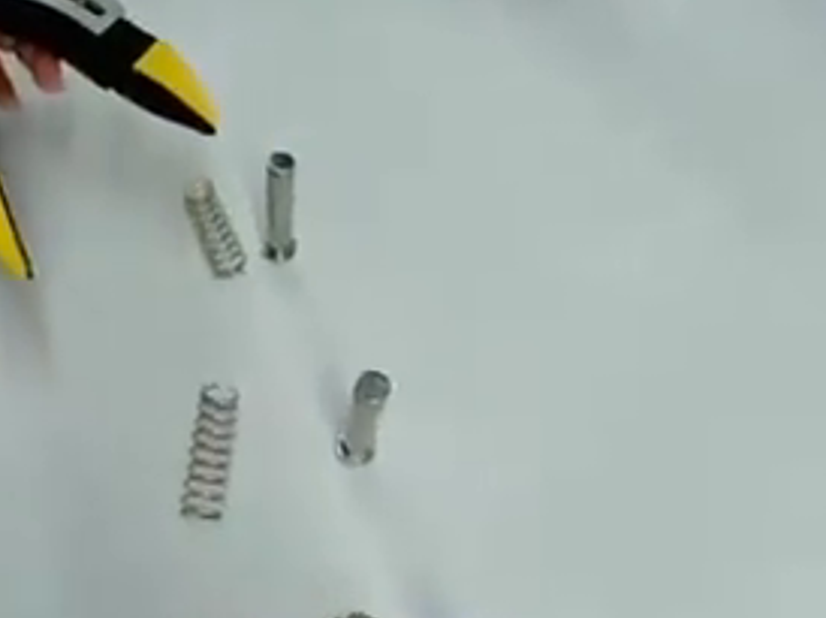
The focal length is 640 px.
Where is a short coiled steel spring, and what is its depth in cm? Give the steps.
Pixel: (212, 435)
Endpoints: (201, 516), (221, 385)
Size in the image = √((221 - 201)² + (516 - 385)²) = 133 px
Real size ≈ 5.4 cm
Distance from the camera = focal length · real size / size in the image = 640 · 5.4 / 133 = 26.0 cm
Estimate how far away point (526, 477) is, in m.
0.255
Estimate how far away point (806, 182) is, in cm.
37.6
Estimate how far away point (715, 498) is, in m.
0.255
